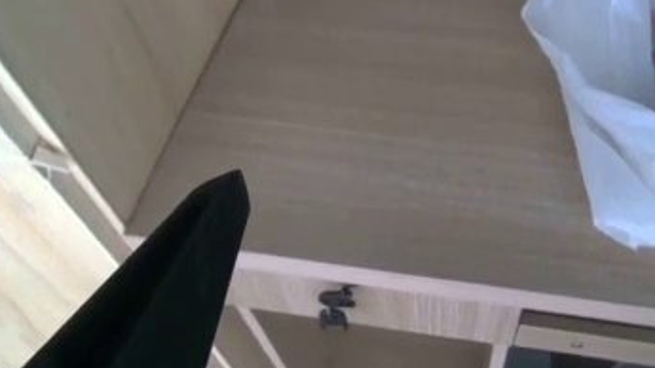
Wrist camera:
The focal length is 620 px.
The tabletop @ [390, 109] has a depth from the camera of 56 cm.
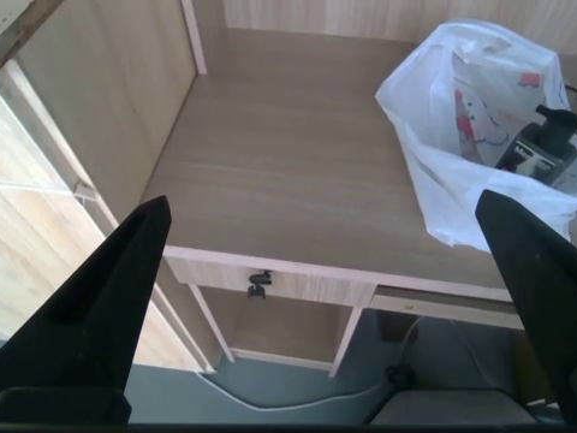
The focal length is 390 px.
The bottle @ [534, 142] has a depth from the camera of 44 cm.
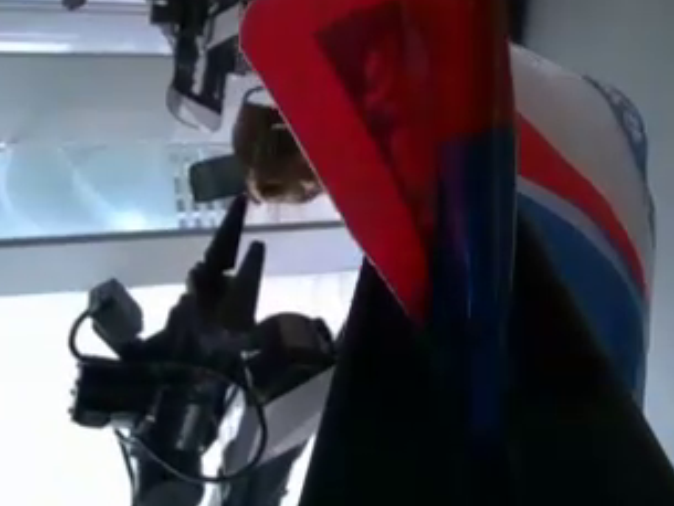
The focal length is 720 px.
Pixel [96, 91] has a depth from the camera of 401 cm.
